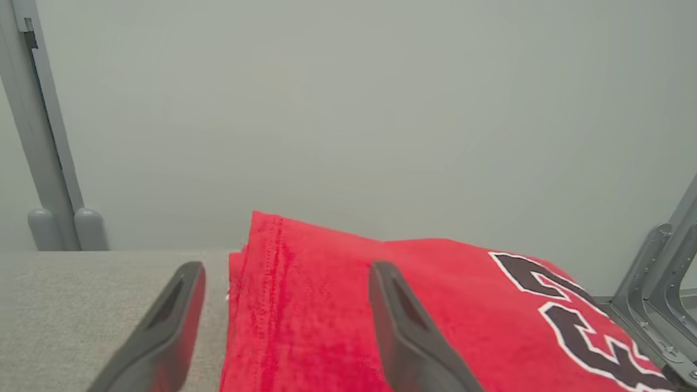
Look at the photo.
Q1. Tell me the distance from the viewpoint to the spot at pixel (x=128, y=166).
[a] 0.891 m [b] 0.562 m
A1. [b]

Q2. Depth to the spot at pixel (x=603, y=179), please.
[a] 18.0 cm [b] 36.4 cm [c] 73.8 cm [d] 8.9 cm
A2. [c]

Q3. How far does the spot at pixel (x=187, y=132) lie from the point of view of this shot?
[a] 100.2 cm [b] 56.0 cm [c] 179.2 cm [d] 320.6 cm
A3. [b]

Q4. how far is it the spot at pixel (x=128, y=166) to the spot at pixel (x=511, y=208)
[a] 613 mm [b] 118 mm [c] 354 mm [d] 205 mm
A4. [a]

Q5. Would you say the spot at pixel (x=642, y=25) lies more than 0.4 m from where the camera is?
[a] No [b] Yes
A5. [b]

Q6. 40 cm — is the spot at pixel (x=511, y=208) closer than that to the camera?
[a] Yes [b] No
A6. [b]

